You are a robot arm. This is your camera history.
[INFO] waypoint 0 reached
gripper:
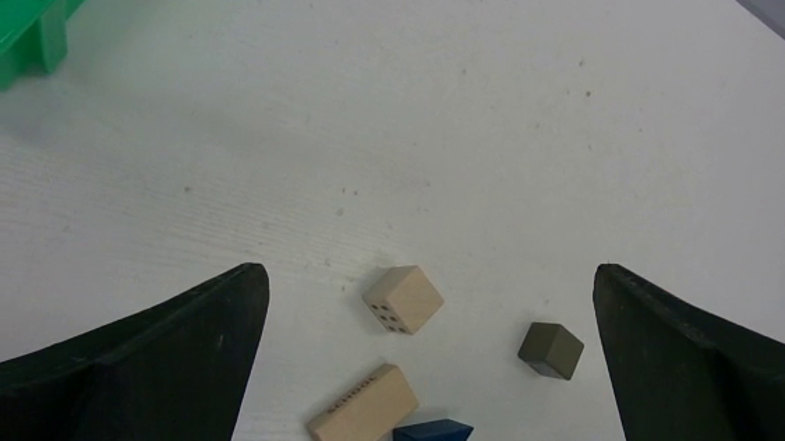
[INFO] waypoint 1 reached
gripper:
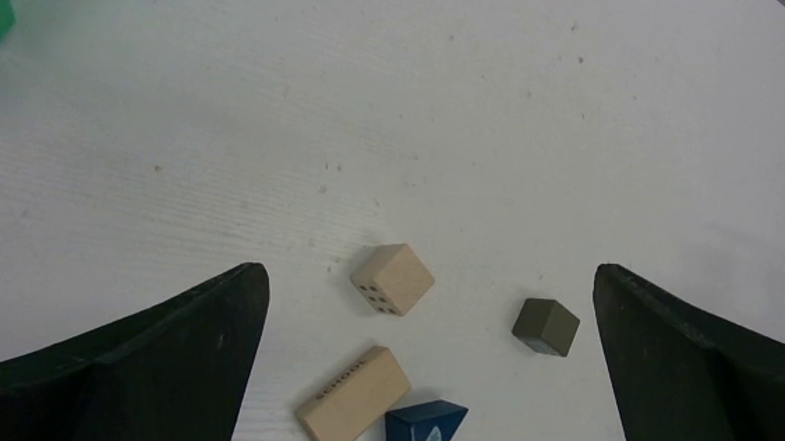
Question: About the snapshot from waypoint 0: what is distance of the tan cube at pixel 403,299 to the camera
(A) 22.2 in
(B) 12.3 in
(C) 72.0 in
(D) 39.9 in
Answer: B

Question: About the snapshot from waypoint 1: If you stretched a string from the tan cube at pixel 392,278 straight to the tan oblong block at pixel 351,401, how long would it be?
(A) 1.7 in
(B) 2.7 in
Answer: B

